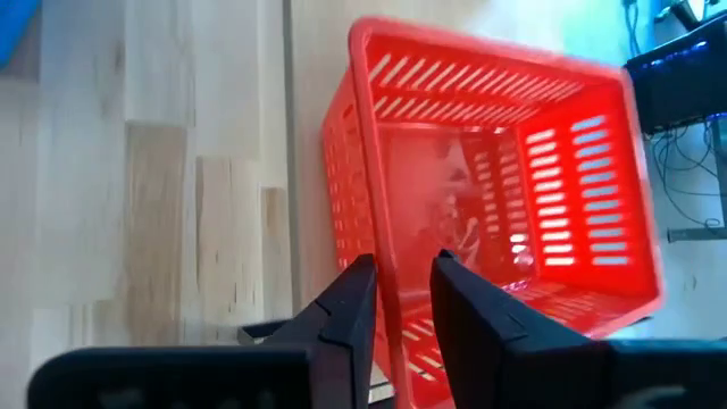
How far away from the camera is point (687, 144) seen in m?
2.67

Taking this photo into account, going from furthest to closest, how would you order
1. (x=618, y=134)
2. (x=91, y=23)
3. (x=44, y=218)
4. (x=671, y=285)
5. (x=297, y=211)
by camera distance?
(x=671, y=285), (x=91, y=23), (x=44, y=218), (x=618, y=134), (x=297, y=211)

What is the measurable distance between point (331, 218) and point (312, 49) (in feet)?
0.25

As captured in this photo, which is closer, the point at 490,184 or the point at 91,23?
the point at 490,184

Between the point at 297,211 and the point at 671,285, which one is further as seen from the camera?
the point at 671,285

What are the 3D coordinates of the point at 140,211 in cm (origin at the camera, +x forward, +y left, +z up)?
(24.7, 15.6, -0.4)

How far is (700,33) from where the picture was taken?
7.108 ft

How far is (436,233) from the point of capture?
0.19 metres

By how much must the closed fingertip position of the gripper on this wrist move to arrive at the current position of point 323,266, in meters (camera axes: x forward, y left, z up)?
(0.042, 0.030, -0.006)

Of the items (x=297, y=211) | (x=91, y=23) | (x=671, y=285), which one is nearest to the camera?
(x=297, y=211)

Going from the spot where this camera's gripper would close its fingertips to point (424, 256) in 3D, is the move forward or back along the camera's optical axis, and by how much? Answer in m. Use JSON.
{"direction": "forward", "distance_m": 0.076}

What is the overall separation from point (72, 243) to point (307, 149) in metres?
0.18

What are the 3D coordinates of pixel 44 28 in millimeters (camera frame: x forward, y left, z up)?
(234, 209, 113)

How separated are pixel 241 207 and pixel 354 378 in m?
0.24

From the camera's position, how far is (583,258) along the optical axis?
201mm

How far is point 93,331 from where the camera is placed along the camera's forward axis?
8.90 inches

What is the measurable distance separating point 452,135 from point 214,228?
18.2cm

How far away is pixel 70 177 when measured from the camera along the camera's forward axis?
23.0 centimetres

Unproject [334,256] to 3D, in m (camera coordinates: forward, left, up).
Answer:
(0.153, 0.015, -0.021)

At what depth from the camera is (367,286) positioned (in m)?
0.08

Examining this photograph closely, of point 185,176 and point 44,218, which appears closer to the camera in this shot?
point 44,218

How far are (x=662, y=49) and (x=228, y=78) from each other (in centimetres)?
296.3

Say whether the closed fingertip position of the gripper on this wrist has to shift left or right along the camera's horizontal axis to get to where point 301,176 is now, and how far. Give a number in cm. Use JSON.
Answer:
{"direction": "left", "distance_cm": 3.9}

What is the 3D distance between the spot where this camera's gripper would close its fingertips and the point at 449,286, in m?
0.03

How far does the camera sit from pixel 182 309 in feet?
0.83

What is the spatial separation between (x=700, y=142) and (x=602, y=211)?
3453 mm

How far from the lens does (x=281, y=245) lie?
29.3cm
